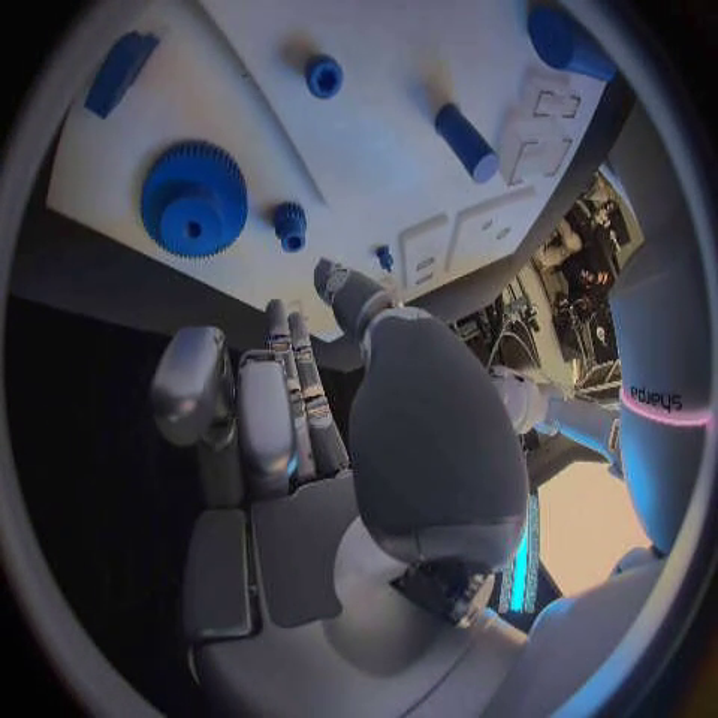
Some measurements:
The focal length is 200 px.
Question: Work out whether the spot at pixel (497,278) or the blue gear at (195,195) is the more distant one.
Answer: spot at pixel (497,278)

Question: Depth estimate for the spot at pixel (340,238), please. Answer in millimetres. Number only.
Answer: 164

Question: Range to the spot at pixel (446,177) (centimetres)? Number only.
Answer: 12.8

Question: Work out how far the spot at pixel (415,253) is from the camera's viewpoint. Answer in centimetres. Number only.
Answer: 20.9

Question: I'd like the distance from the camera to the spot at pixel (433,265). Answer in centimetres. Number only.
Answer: 24.8

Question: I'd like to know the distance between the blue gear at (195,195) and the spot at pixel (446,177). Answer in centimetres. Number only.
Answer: 17.4

